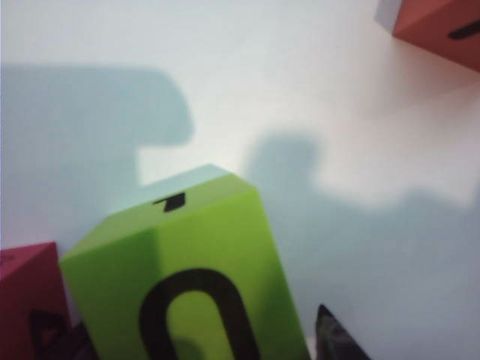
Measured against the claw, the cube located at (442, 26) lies right.
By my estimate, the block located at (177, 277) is 8.5 cm from the camera.
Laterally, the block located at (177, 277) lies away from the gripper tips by 0.8 cm to the left.
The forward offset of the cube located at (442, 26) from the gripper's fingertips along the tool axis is 7.0 cm.
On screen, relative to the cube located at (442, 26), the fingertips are lower.
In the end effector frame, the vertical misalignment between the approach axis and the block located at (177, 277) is 1.7 cm up.
